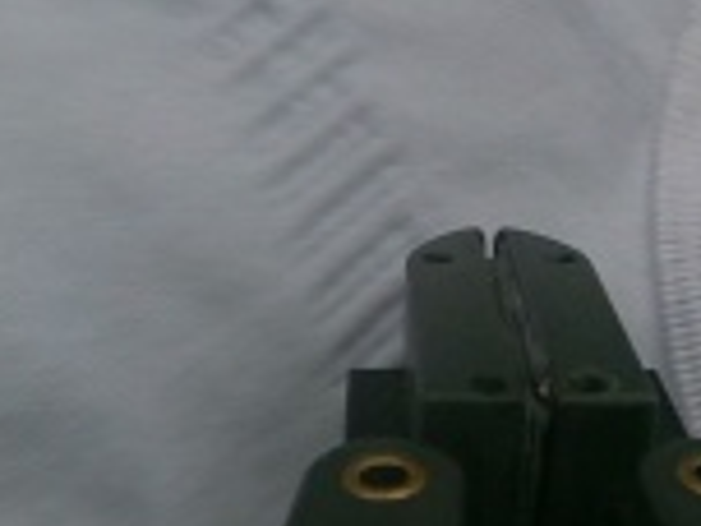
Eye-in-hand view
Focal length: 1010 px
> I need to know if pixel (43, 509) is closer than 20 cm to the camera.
yes
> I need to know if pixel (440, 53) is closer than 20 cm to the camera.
yes
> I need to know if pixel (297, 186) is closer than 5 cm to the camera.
no
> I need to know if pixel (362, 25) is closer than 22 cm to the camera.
yes
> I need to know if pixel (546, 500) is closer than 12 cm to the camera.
yes
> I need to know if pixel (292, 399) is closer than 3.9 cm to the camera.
no
